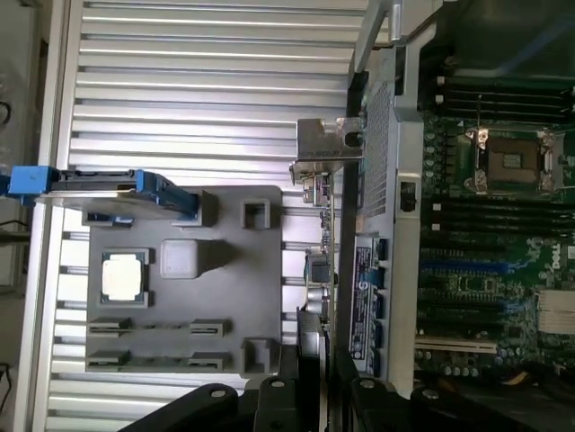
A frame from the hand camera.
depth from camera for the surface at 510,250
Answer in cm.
approx. 37.5 cm

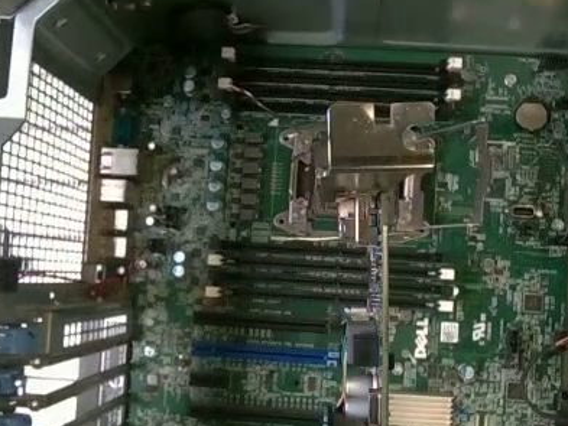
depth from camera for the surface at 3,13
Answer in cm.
approx. 26.7 cm

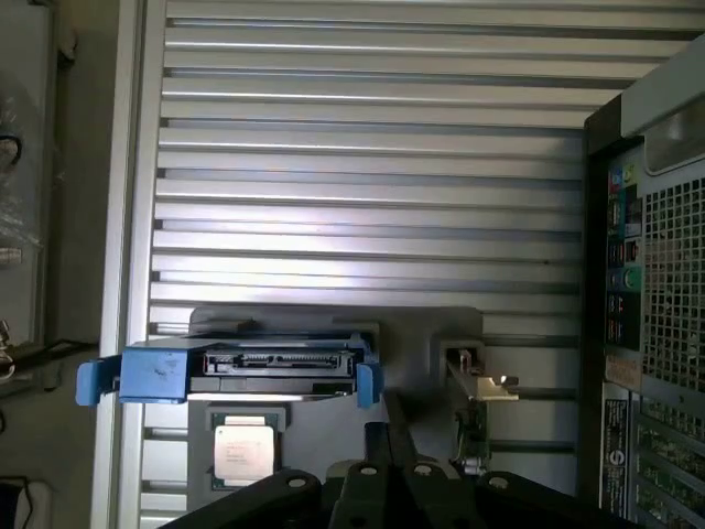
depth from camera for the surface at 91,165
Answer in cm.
approx. 119.8 cm

